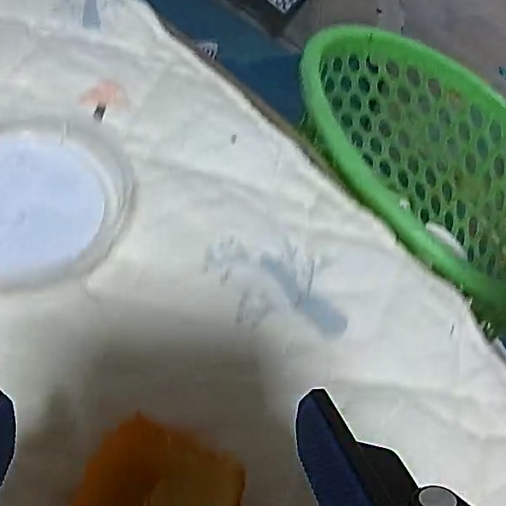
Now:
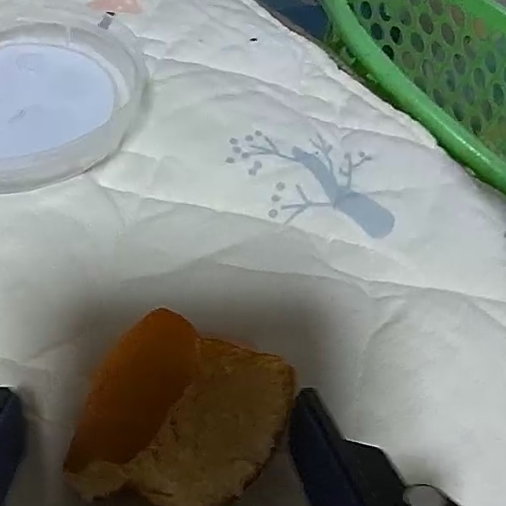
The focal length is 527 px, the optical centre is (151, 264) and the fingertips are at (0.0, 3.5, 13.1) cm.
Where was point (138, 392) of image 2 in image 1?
[121, 485]
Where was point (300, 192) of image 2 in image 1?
[265, 297]
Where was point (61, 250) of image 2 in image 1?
[57, 350]
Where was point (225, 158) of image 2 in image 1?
[201, 265]
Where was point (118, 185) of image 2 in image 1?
[105, 291]
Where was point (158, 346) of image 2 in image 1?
[135, 445]
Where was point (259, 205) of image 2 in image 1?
[228, 310]
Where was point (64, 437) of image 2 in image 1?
out of view
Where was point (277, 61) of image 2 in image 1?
[254, 159]
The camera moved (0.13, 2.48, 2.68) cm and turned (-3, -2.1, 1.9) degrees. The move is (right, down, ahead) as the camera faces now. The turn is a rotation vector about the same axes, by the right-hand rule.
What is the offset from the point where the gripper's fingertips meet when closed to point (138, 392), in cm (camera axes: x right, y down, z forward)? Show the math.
Match in image 1: (121, 485)
Lens distortion: too large to triangulate
Depth by eye ≈ 10.9 cm
Right of the camera = (x - centre x) × depth / focal length = (138 - 151) × 10.9 / 527 = -0.3 cm
Down from the camera = (y - centre y) × depth / focal length = (392 - 264) × 10.9 / 527 = 2.6 cm
From the fingertips = (right, down, depth) - fingertips = (-0.3, 2.6, 10.9) - (0.0, 3.5, 13.1) = (-0.3, -0.9, -2.2) cm
Between the fingers? maybe
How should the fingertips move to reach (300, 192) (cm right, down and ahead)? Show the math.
Match in image 1: (265, 297)
Lens distortion: small
With the camera's turn undone = (265, 297) rotated by (3, 2.1, -1.9) degrees = (286, 265)
Parallax in y = 265 - 192 = 73 px
Pixels from centre = 265 - 264 = 1 px
Depth = (focal length × move down - pixels from centre × move ahead) / parallax = (527 × 2.48 - 1 × 2.68) / 73 = (1306.96 - 2.68) / 73 = 1304.28 / 73 = 17.9 cm
Right of the camera = (x - centre x) × depth / focal length = (300 - 151) × 17.9 / 527 = 5.1 cm
Down from the camera = (y - centre y) × depth / focal length = (192 - 264) × 17.9 / 527 = -2.4 cm
From the fingertips = (right, down, depth) - fingertips = (5.1, -2.4, 17.9) - (0.0, 3.5, 13.1) = (5.1, -5.9, 4.8) cm
Between the fingers? no
